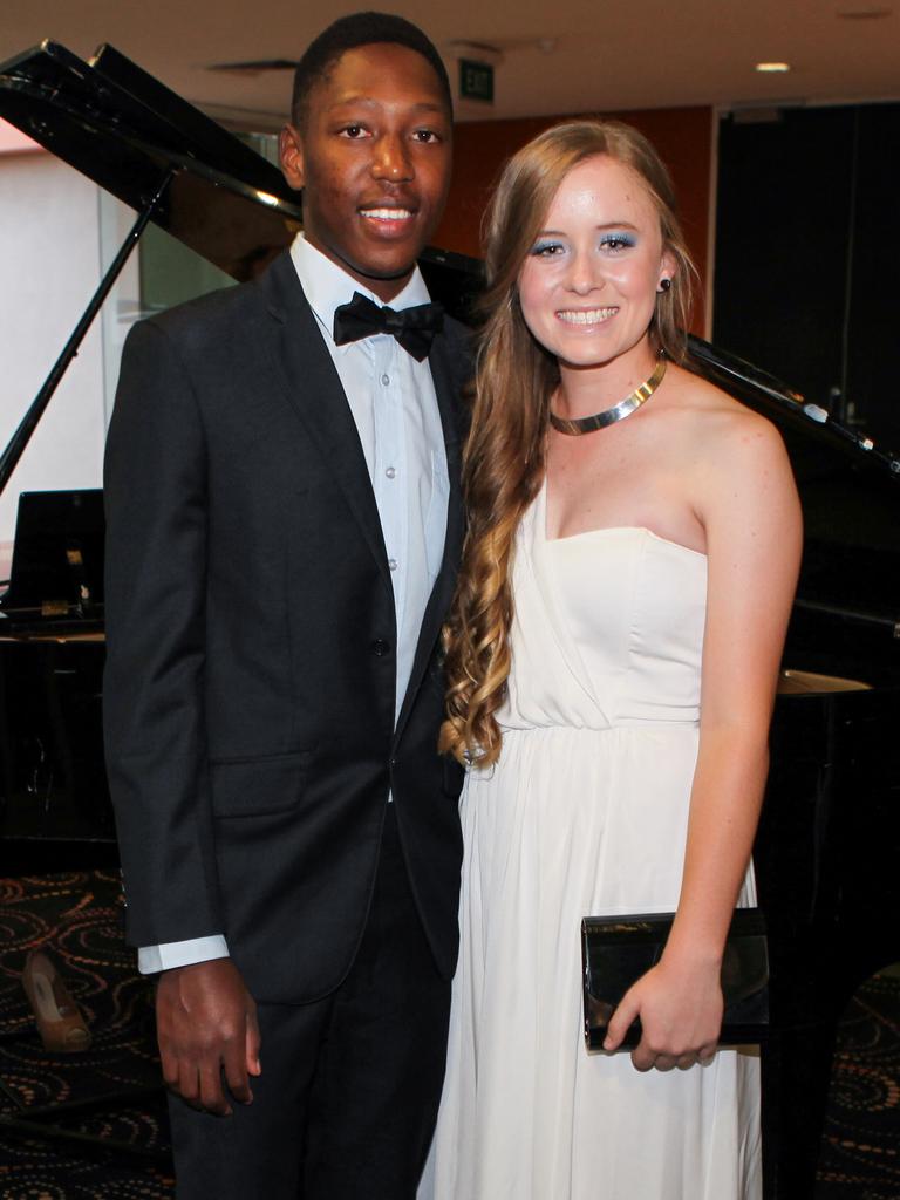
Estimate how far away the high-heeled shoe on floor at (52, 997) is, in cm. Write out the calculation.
Edges: (32, 954), (73, 1052)
Real span: about 25.2 cm
Apparent span = sqrt((73 - 32)^2 + (1052 - 954)^2) = 106 px
Focal length: about 1540 px
Depth = focal length * real span / apparent span = 1540 * 25.2 / 106 = 366.1 cm
